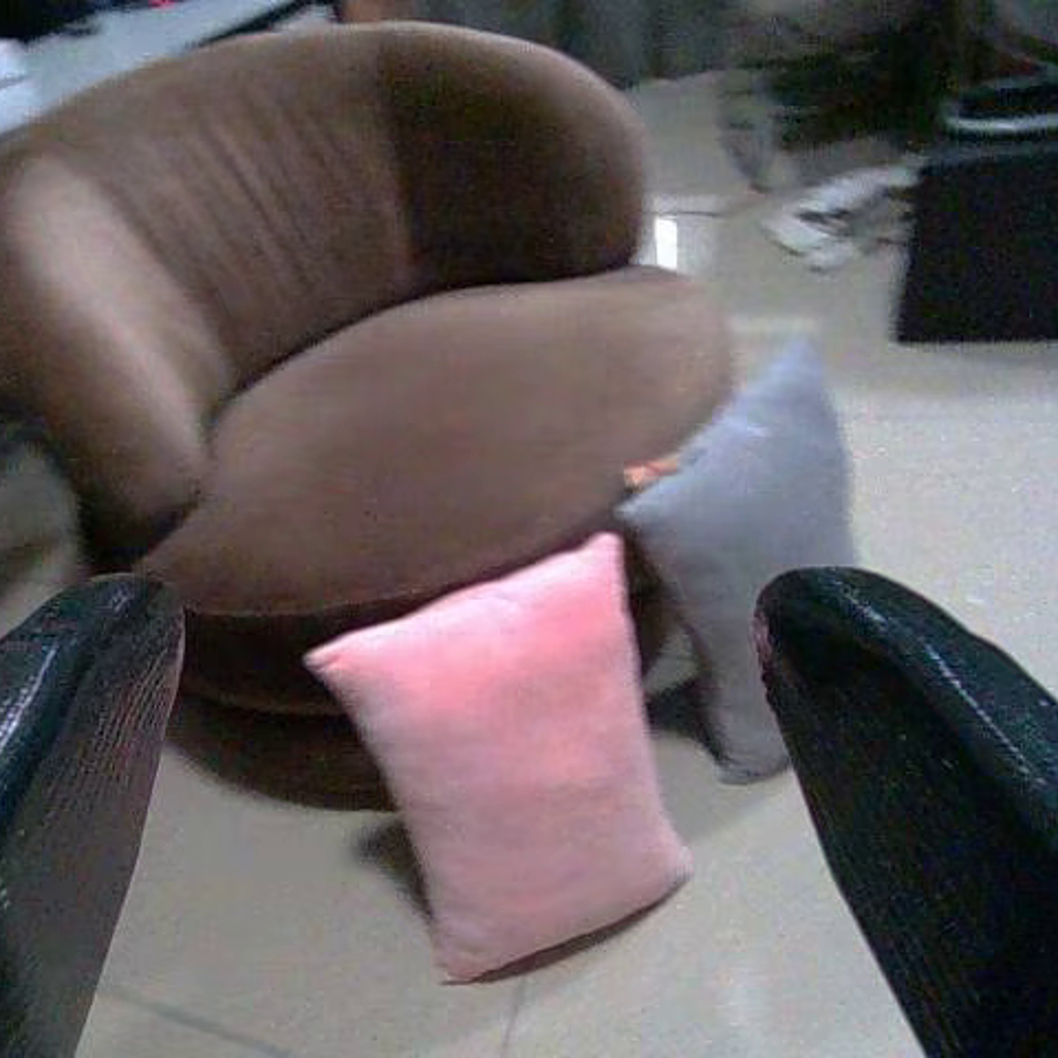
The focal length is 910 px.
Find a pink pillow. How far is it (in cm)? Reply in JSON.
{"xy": [494, 704], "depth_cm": 70.9}
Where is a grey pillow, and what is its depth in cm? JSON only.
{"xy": [754, 505], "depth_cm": 78.6}
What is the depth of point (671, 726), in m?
0.993
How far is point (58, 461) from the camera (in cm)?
82.2
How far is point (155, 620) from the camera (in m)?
0.093
